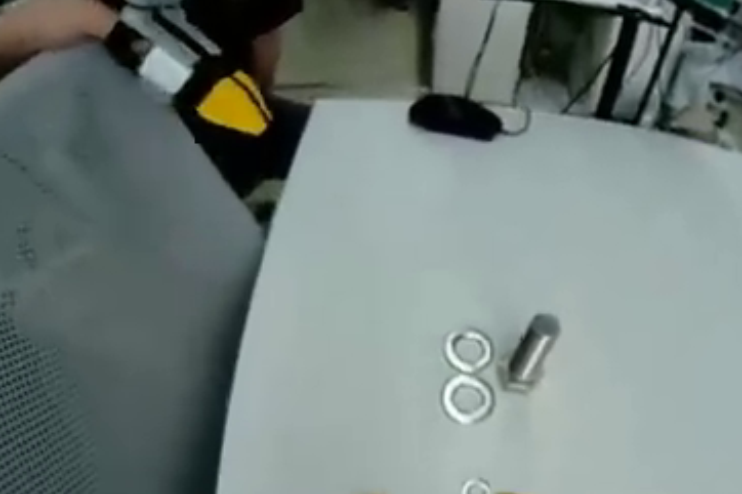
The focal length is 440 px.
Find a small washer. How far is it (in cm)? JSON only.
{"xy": [462, 380], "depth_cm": 30.0}
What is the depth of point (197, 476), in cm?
26.3
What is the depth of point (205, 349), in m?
0.303
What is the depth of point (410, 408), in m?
0.286
